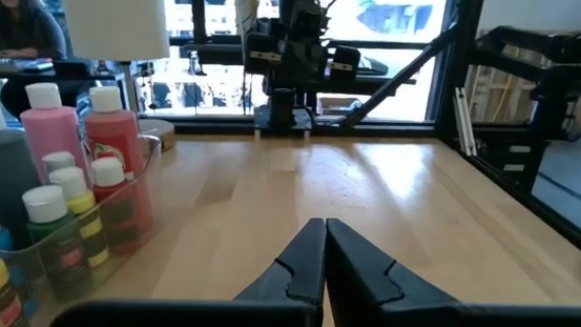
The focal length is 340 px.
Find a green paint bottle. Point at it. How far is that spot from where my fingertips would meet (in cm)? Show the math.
Where the fingertips would meet: at (322, 233), depth: about 11.0 cm
Green paint bottle: at (53, 226), depth: about 27.8 cm
Forward = object depth - fingertip depth = 27.8 - 11.0 = 16.8 cm
Right of the fingertips: about -20.7 cm
Down from the fingertips: about 2.5 cm
Total distance = sqrt(forward^2 + right^2 + down^2) = sqrt(16.8^2 + (-20.7)^2 + 2.5^2) = 26.8 cm
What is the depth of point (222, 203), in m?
0.472
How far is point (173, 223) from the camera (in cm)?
42.4
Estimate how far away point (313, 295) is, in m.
0.060
